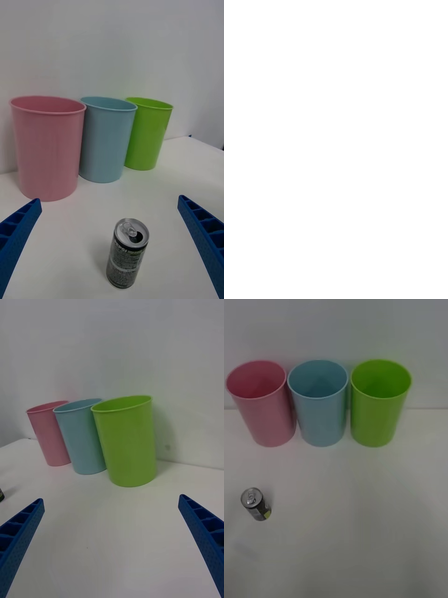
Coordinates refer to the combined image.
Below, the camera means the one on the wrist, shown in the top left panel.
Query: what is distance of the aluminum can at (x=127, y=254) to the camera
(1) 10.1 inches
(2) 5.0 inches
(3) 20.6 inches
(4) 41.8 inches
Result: (1) 10.1 inches
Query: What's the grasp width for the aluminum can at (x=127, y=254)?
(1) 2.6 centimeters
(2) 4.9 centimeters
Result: (2) 4.9 centimeters
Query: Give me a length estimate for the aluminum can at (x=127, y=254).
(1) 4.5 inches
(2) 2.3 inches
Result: (1) 4.5 inches
